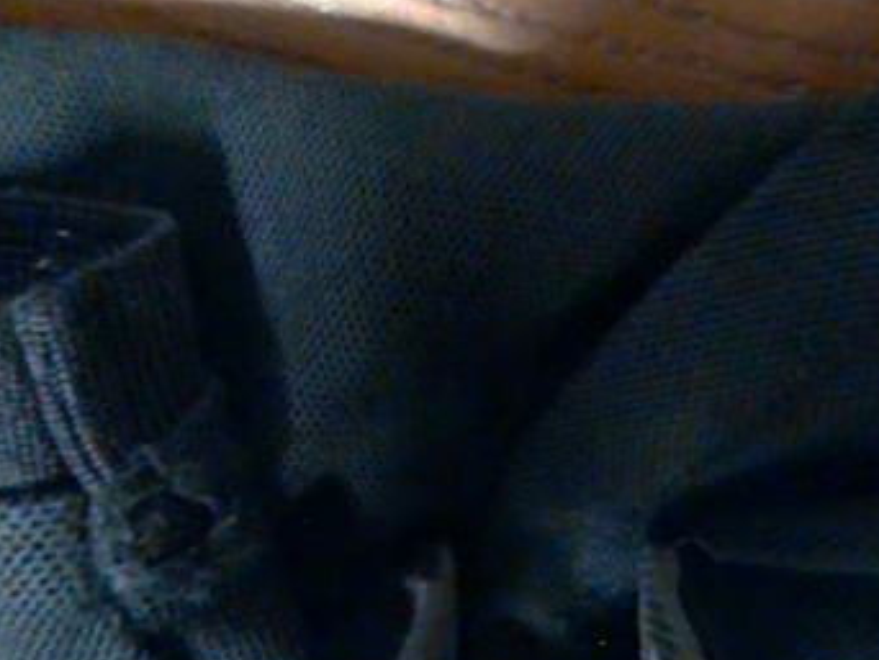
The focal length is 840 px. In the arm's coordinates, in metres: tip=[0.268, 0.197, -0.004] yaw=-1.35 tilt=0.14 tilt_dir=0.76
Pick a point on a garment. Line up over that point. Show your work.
Garment: pixel (330, 409)
Spot straight below the gripper: (540, 592)
Offset right in the picture ≈ -0.020 m
Offset up in the picture ≈ 0.026 m
Picture right, in the arm's axes = (cos(yaw), sin(yaw)) = (cos(-1.35), sin(-1.35)) = (0.219, -0.976)
Picture up, in the arm's axes = (-sin(yaw), cos(yaw)) = (0.976, 0.219)
Move = offset right · picture right + offset up · picture up = -0.020 · (0.219, -0.976) + 0.026 · (0.976, 0.219) = (0.021, 0.025) m
New position = tip + move = (0.268, 0.197) + (0.021, 0.025) = (0.289, 0.222) m
Distance to move = √(0.021² + 0.025²) = 0.033 m
Lined up before the move (within 0.02 m)? 0.033 ≥ 0.02, so no
